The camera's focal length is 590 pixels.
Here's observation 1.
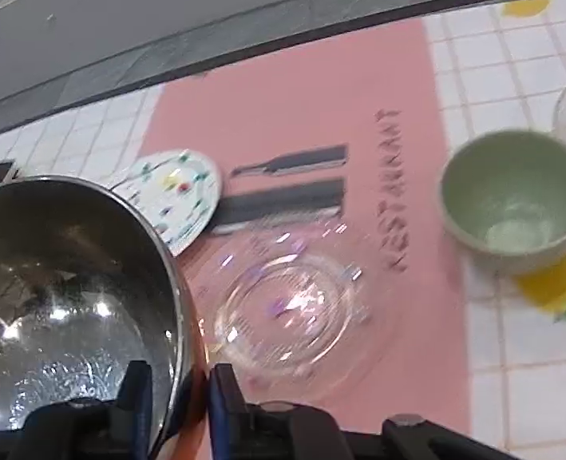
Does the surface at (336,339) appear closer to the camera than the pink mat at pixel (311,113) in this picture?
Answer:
yes
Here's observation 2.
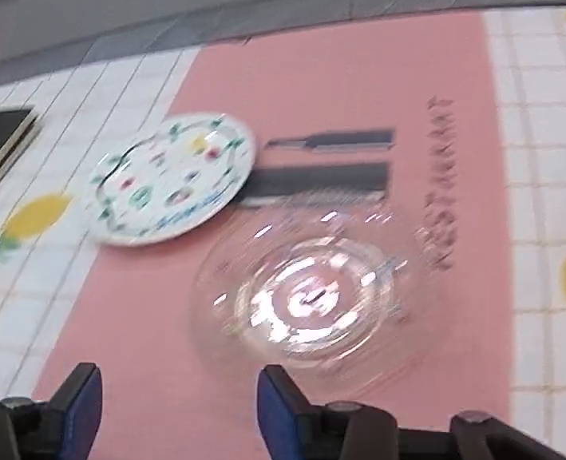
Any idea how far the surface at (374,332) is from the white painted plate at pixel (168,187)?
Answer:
0.210 m
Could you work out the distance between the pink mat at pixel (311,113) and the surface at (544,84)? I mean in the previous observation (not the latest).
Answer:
0.208 m
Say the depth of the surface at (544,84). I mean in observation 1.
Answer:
0.458 m
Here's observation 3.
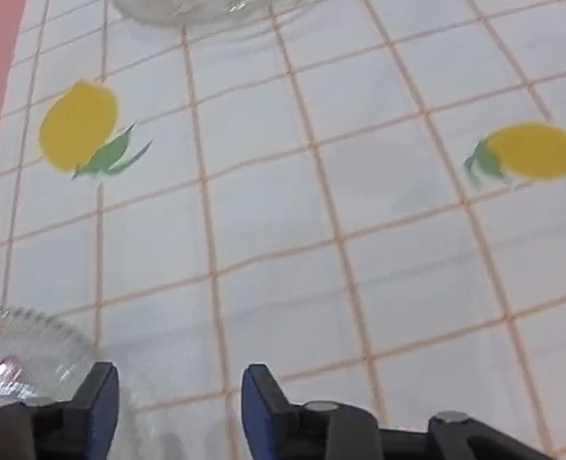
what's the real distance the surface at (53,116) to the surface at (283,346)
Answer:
0.193 m
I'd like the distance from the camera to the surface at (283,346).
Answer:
0.206 m
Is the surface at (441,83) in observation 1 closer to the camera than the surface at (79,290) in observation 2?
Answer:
no
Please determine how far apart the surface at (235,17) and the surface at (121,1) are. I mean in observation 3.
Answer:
0.077 m
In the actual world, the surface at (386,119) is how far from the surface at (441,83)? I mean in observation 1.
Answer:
0.061 m
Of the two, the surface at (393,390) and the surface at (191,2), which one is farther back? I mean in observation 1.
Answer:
the surface at (191,2)
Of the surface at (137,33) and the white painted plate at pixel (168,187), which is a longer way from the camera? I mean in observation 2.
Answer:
the surface at (137,33)
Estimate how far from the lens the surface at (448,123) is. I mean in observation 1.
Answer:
0.466 m
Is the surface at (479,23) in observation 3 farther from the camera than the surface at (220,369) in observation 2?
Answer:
no
